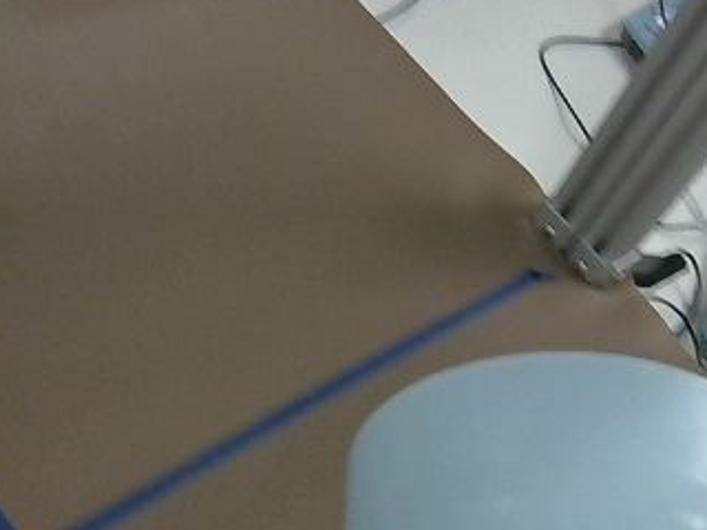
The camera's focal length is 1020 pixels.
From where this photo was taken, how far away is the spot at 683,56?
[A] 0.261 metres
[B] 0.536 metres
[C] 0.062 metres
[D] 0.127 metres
B
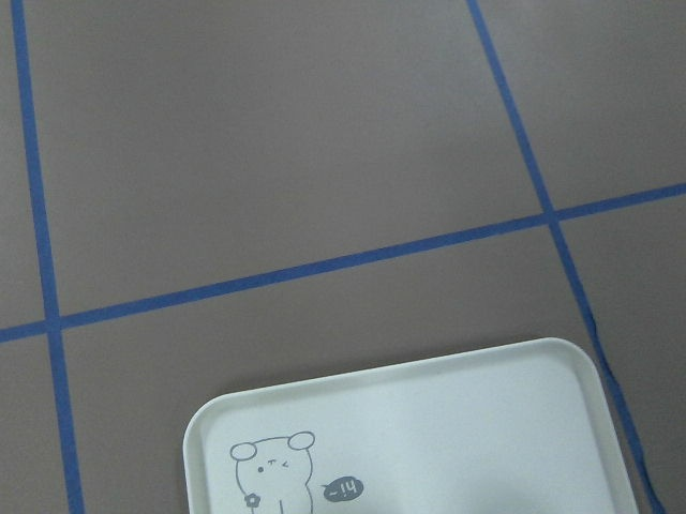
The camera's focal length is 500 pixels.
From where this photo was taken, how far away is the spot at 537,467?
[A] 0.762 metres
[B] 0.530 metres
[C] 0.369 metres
C
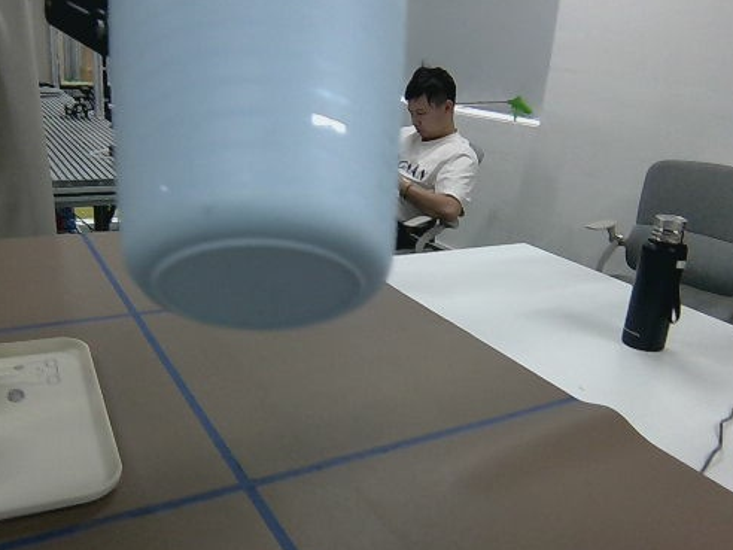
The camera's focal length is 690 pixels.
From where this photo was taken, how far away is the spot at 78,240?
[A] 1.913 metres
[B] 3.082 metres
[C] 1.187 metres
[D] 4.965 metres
C
